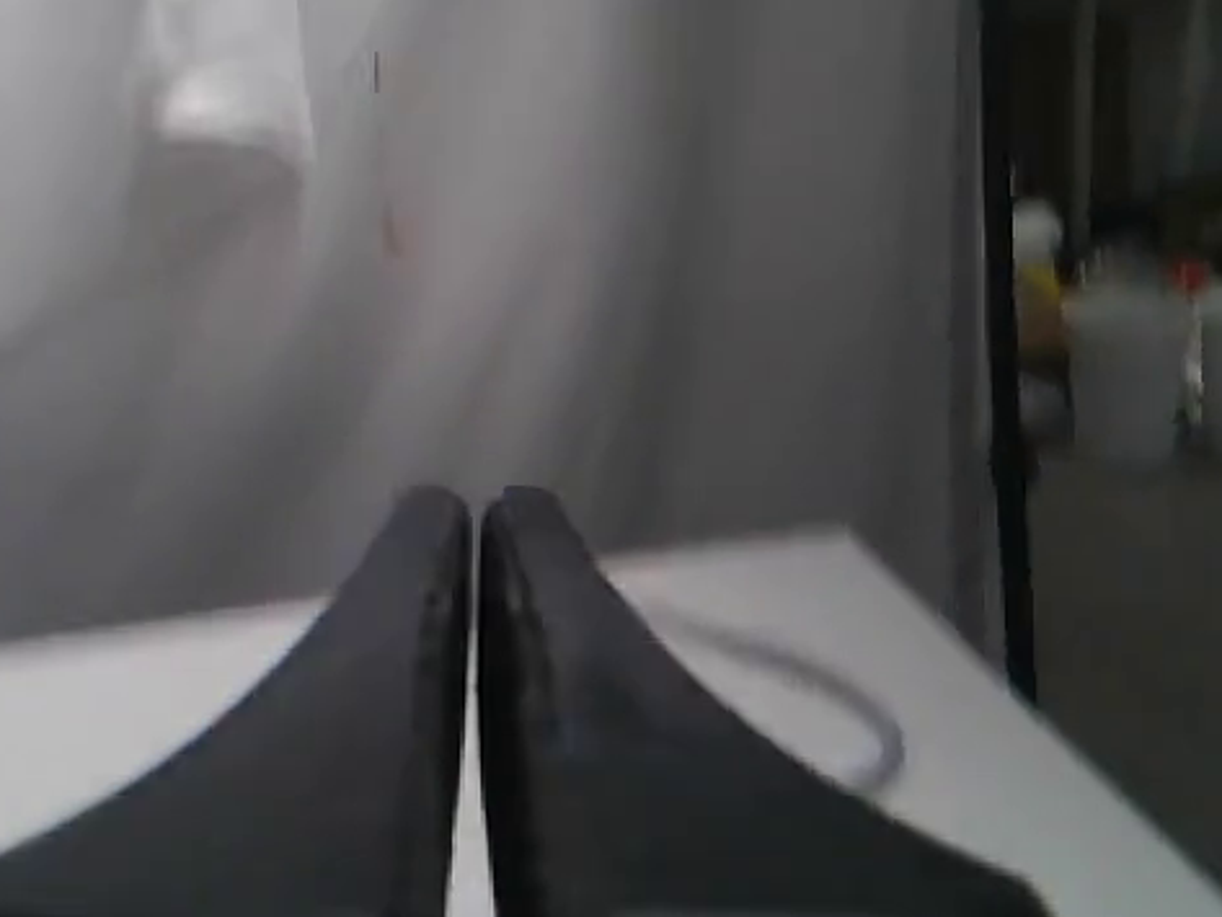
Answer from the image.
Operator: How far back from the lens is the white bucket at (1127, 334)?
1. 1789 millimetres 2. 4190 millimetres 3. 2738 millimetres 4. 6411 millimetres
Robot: 3
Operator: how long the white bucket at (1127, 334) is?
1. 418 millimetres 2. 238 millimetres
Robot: 1
